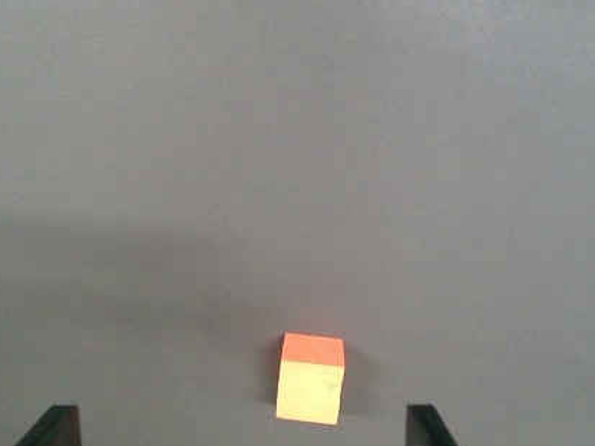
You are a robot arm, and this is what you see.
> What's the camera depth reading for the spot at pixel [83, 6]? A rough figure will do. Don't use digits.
twenty inches
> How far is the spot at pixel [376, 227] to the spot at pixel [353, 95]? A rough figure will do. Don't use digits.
five inches
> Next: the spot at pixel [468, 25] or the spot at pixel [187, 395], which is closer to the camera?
the spot at pixel [468, 25]
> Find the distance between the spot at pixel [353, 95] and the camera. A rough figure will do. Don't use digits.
twenty-one inches
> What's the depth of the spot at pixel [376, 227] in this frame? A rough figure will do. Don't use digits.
twenty-two inches
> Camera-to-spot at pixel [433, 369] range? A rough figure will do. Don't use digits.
twenty-three inches
